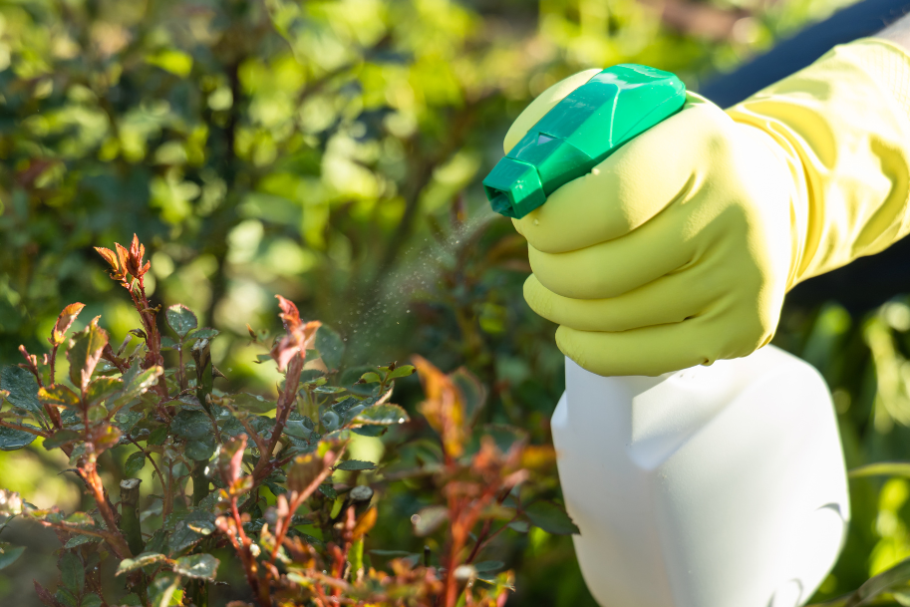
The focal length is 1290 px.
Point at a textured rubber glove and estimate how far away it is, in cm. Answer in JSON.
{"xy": [732, 210], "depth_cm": 52.2}
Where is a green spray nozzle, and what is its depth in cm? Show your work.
Position in the image: (581, 134)
Endpoints: (488, 201), (669, 73)
Apparent span = √((669 - 488)² + (201 - 73)²) = 222 px
Real span ≈ 8.6 cm
Distance from the camera = focal length · real span / apparent span = 1290 · 8.6 / 222 = 50.0 cm
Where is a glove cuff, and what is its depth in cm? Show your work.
Position in the image: (853, 151)
Endpoints: (843, 264), (863, 40)
Apparent span = √((863 - 843)² + (264 - 40)²) = 225 px
Real span ≈ 10.6 cm
Distance from the camera = focal length · real span / apparent span = 1290 · 10.6 / 225 = 60.8 cm
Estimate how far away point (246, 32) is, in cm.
82.2
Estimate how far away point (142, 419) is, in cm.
50.3
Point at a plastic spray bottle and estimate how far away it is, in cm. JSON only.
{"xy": [685, 440], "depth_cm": 55.6}
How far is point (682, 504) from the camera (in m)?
0.557
